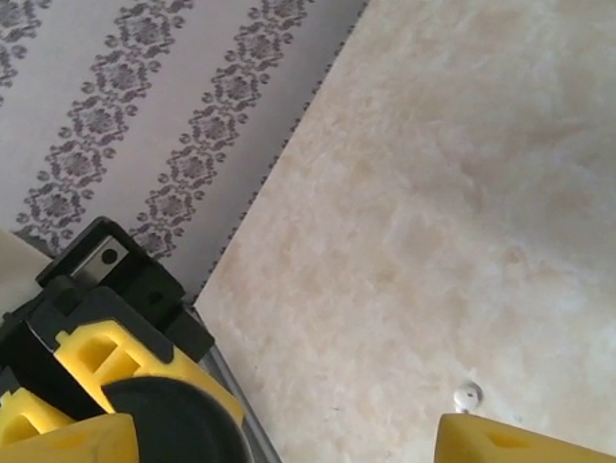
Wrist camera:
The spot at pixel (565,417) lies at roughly 32 cm from the camera.
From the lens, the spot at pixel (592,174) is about 36 cm away.
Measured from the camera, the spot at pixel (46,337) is 16 cm away.
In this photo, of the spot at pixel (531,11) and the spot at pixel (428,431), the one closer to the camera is the spot at pixel (428,431).
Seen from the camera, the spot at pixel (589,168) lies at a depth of 36 cm.
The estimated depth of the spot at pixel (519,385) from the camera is 34 cm.
